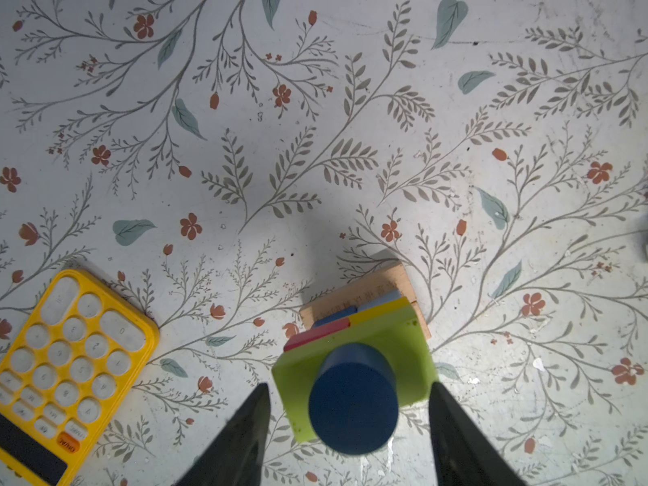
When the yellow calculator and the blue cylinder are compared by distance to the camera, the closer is the blue cylinder.
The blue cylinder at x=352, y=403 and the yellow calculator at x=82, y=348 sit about 8.7 inches from each other.
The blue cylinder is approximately 1.1 inches in width.
